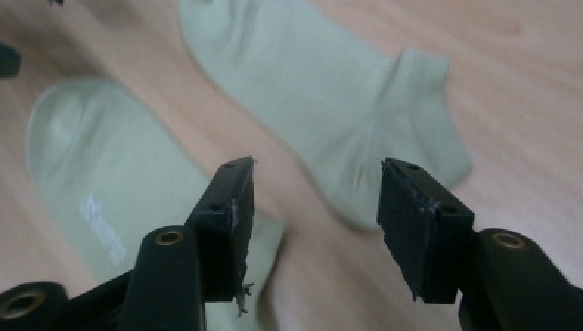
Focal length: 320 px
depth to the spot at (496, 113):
17.2cm
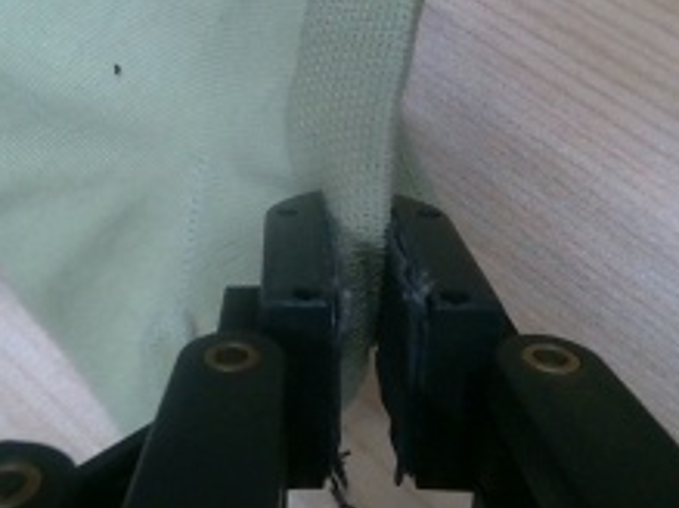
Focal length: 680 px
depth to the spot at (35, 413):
13.3cm
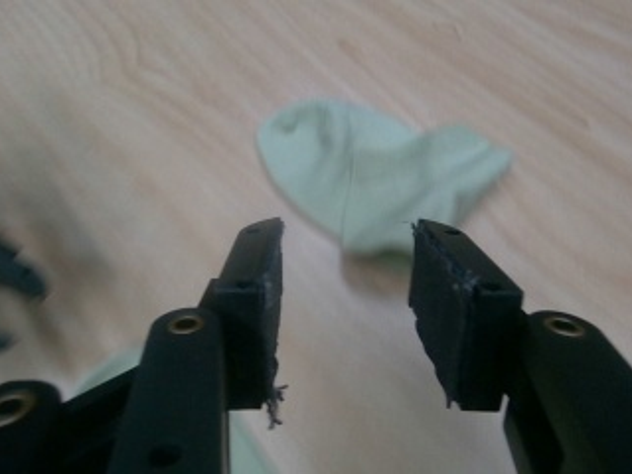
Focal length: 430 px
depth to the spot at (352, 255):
21.3cm
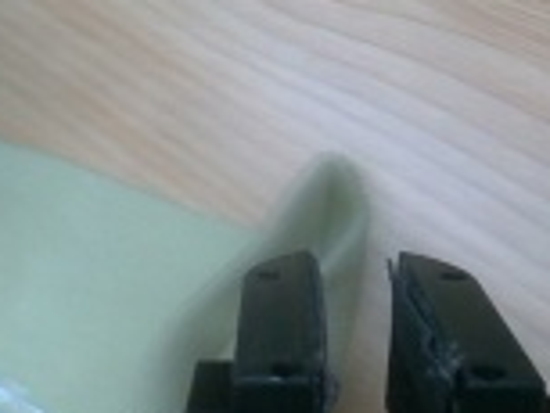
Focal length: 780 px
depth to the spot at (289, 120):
19.4cm
